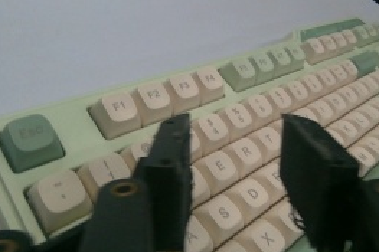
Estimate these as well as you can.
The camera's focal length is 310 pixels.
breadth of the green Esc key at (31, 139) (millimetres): 20
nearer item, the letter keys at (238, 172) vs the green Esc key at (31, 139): green Esc key
